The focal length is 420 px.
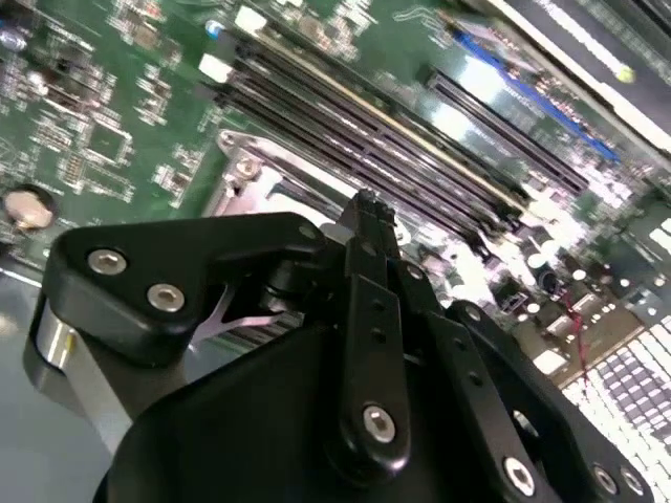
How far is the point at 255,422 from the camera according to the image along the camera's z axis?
0.062 m

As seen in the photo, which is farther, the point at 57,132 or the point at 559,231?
the point at 559,231

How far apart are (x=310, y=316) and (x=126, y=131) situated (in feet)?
0.430

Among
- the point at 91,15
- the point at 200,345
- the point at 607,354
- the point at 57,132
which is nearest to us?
the point at 91,15

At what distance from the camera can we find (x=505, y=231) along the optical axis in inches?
7.67

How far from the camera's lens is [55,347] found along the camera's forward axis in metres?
0.074

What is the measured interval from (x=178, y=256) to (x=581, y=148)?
7.18 inches

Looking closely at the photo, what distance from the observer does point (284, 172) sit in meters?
0.186

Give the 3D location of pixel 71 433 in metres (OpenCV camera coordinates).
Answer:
(-0.193, 0.135, 0.302)

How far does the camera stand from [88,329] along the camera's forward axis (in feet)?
0.229

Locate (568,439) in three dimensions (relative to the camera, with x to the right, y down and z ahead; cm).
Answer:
(4.7, 3.8, 8.2)

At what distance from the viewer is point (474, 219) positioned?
201mm

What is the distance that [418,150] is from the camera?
184 millimetres

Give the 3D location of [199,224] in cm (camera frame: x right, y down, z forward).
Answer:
(-3.0, -0.6, 9.3)

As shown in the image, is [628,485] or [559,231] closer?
[628,485]

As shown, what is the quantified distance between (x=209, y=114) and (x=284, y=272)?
104 mm

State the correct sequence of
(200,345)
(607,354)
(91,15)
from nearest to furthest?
(91,15)
(607,354)
(200,345)

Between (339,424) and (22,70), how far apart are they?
0.191m

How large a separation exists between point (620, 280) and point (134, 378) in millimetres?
237

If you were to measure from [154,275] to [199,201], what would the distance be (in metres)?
0.131

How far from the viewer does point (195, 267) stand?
0.081 meters

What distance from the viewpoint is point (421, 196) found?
0.198 metres

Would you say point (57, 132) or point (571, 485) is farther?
point (57, 132)
